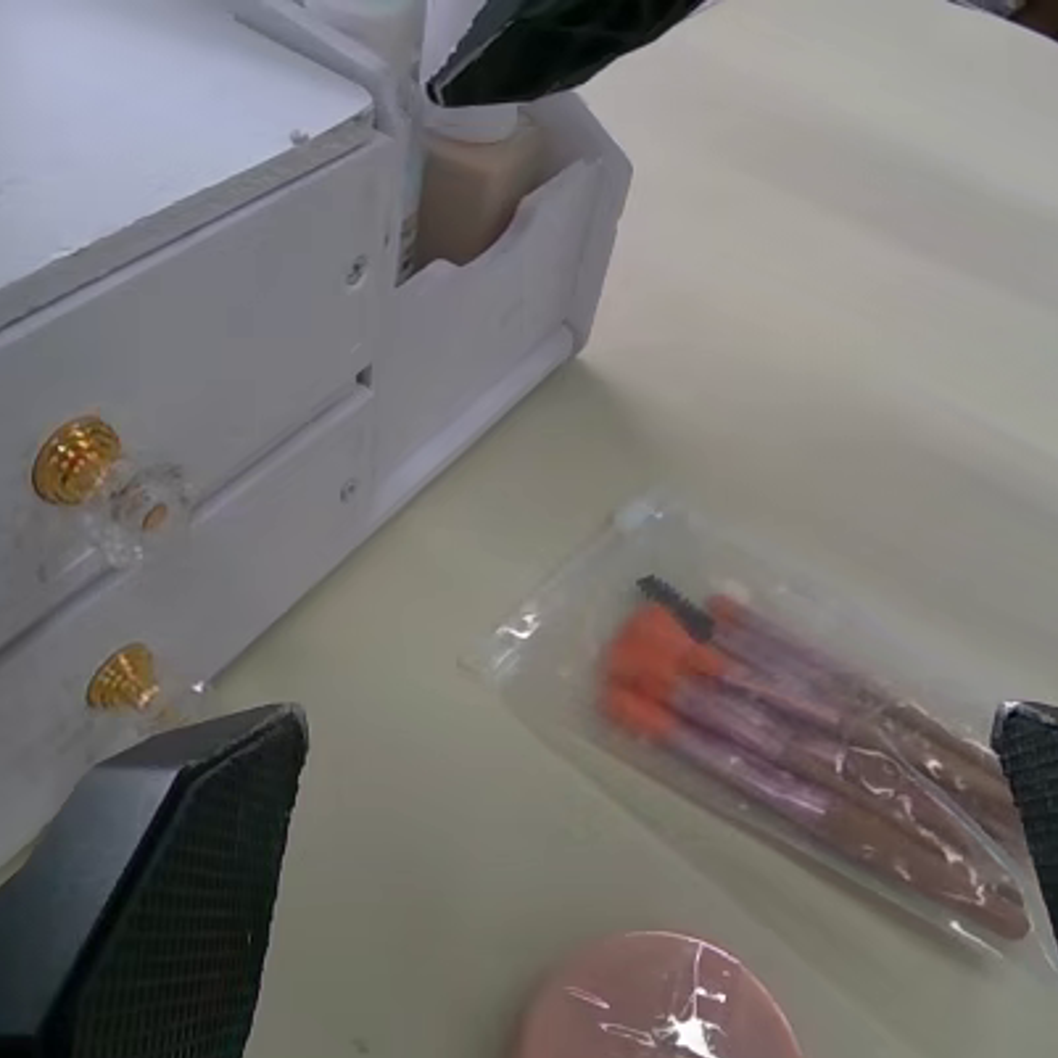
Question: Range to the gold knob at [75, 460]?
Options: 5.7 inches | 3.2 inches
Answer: 5.7 inches

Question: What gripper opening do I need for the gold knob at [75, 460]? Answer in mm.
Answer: 13 millimeters

